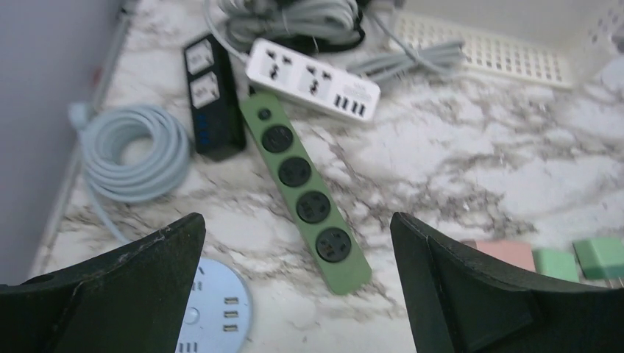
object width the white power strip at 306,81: 54 mm
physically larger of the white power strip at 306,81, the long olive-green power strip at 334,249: The long olive-green power strip
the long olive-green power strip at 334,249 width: 46 mm
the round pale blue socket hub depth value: 298 mm
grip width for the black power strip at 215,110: 55 mm
